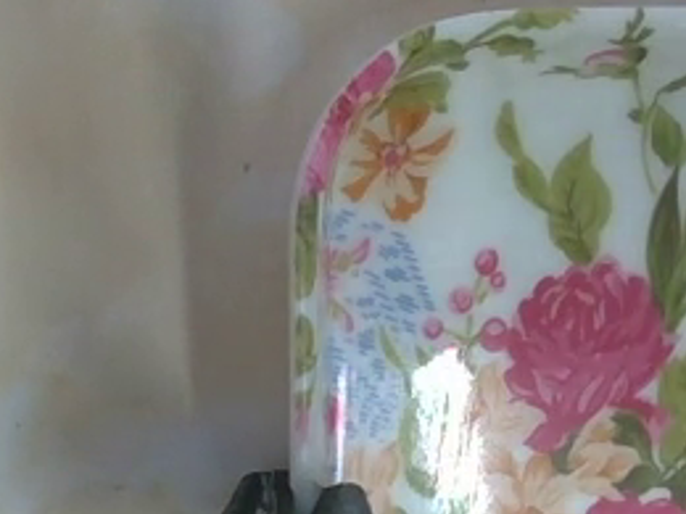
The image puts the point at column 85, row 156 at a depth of 0.13 m.
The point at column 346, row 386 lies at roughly 0.15 m from the camera.
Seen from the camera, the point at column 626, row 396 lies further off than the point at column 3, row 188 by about 0.04 m.
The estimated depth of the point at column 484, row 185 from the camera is 0.15 m.
